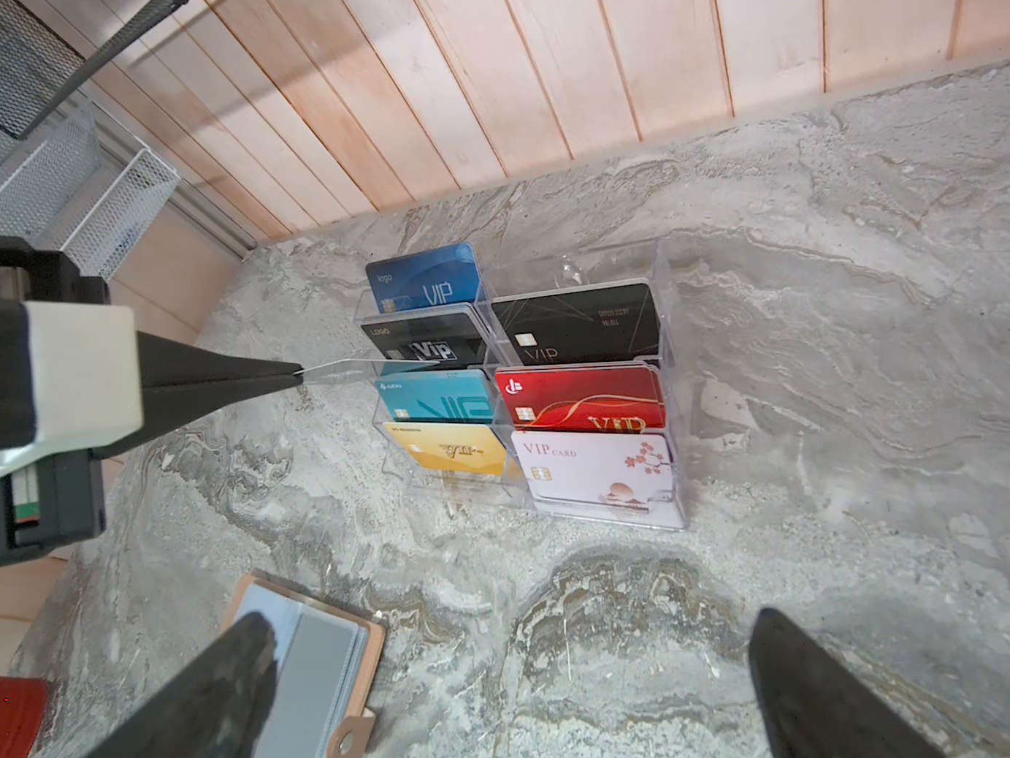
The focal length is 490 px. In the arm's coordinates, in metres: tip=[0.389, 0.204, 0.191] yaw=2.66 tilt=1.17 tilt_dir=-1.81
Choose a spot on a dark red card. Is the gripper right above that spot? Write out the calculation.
Dark red card: pixel (583, 398)
Going straight down, the gripper lands at: (700, 700)
Offset right in the image ≈ -0.018 m
Offset up in the image ≈ 0.119 m
Image right, in the arm's axes = (cos(yaw), sin(yaw)) = (cos(2.66), sin(2.66)) = (-0.886, 0.463)
Image up, in the arm's axes = (-sin(yaw), cos(yaw)) = (-0.463, -0.886)
Move = offset right * image right + offset up * image up = -0.018 * (-0.886, 0.463) + 0.119 * (-0.463, -0.886) = (-0.039, -0.114) m
Target = tip + move = (0.389, 0.204) + (-0.039, -0.114) = (0.350, 0.090) m
Distance to move = sqrt((-0.039)^2 + (-0.114)^2) = 0.120 m
Lined up (within 0.02 m)? 0.120 >= 0.02, so no
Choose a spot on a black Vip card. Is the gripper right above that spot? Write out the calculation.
Black Vip card: pixel (583, 324)
Going straight down, the gripper lands at: (700, 700)
Offset right in the image ≈ -0.008 m
Offset up in the image ≈ 0.147 m
Image right, in the arm's axes = (cos(yaw), sin(yaw)) = (cos(2.66), sin(2.66)) = (-0.886, 0.463)
Image up, in the arm's axes = (-sin(yaw), cos(yaw)) = (-0.463, -0.886)
Move = offset right * image right + offset up * image up = -0.008 * (-0.886, 0.463) + 0.147 * (-0.463, -0.886) = (-0.061, -0.134) m
Target = tip + move = (0.389, 0.204) + (-0.061, -0.134) = (0.328, 0.070) m
Distance to move = sqrt((-0.061)^2 + (-0.134)^2) = 0.147 m
Lined up (within 0.02 m)? 0.147 >= 0.02, so no
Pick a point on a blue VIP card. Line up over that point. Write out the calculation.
Blue VIP card: pixel (423, 279)
Going straight down, the gripper lands at: (700, 700)
Offset right in the image ≈ -0.098 m
Offset up in the image ≈ 0.201 m
Image right, in the arm's axes = (cos(yaw), sin(yaw)) = (cos(2.66), sin(2.66)) = (-0.886, 0.463)
Image up, in the arm's axes = (-sin(yaw), cos(yaw)) = (-0.463, -0.886)
Move = offset right * image right + offset up * image up = -0.098 * (-0.886, 0.463) + 0.201 * (-0.463, -0.886) = (-0.006, -0.223) m
Target = tip + move = (0.389, 0.204) + (-0.006, -0.223) = (0.383, -0.019) m
Distance to move = sqrt((-0.006)^2 + (-0.223)^2) = 0.223 m
Lined up before the move (within 0.02 m)? 0.223 >= 0.02, so no
